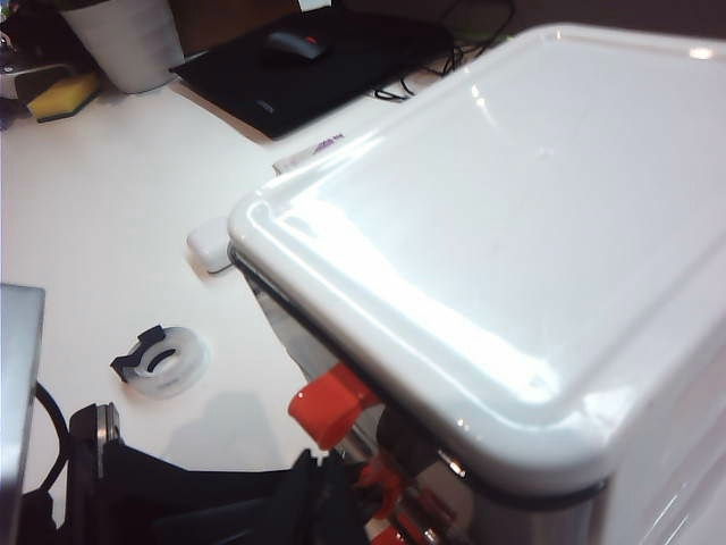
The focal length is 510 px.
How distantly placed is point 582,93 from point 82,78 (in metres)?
0.922

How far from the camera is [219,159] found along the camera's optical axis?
0.576 metres

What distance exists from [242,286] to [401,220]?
27.6cm

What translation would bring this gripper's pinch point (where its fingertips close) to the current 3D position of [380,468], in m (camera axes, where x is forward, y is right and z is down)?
(0.072, 0.013, 0.027)

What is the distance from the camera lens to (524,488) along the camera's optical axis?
0.298 feet

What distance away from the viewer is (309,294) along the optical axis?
0.427 feet

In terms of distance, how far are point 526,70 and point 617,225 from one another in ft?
0.325

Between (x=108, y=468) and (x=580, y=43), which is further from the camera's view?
(x=580, y=43)

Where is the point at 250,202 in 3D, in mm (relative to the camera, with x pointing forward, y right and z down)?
(168, -39, -22)

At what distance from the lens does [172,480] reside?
0.532 ft

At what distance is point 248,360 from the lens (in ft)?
1.109

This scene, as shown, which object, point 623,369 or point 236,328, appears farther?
point 236,328

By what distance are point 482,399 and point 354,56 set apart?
24.87 inches

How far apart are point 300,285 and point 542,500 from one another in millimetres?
73

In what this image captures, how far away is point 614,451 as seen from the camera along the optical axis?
90 mm

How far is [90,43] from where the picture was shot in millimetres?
780

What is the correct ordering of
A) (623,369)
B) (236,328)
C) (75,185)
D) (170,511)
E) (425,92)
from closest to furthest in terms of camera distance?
1. (623,369)
2. (170,511)
3. (425,92)
4. (236,328)
5. (75,185)

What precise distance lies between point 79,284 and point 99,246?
0.054m

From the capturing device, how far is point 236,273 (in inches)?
16.23

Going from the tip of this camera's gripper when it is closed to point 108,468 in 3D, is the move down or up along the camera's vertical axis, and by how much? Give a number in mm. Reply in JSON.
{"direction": "down", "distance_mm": 23}

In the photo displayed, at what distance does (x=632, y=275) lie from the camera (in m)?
0.110

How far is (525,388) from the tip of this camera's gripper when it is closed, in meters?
0.041

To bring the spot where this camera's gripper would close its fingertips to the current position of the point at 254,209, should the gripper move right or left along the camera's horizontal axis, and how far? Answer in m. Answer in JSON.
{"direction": "left", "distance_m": 0.028}

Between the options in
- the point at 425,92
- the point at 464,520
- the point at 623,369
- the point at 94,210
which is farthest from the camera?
the point at 94,210

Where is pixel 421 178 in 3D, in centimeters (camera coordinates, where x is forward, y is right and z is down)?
(15.8, 1.6, -2.8)

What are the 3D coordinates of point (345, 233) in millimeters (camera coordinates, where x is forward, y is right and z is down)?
(145, -7, -11)

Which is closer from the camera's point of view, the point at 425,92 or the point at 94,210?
the point at 425,92
